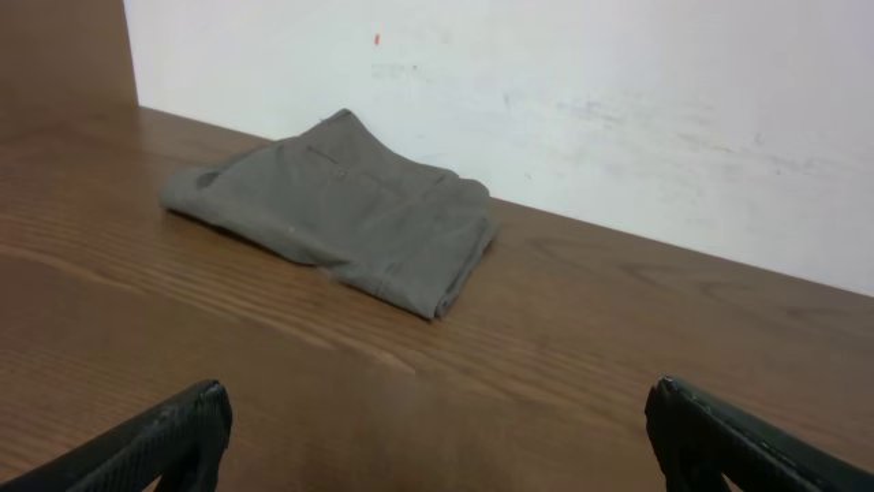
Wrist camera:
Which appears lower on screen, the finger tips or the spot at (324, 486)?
In the picture, the spot at (324, 486) appears lower than the finger tips.
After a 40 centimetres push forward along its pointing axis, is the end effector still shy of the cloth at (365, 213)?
no
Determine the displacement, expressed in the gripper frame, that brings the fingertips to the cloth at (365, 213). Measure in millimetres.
Move the gripper 75 millimetres to the left, 94 millimetres down and 344 millimetres forward.
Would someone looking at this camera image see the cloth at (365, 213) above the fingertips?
Yes.
